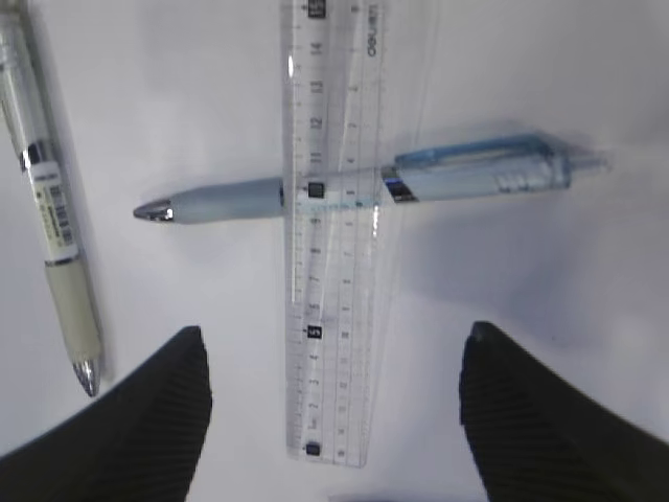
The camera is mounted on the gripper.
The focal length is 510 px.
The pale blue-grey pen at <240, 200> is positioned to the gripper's left.
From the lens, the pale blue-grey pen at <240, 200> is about 6.6 in away.
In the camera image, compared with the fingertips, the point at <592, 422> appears lower.
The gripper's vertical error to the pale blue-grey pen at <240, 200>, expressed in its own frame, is 0.5 in up.
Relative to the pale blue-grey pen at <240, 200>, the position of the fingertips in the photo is lower.
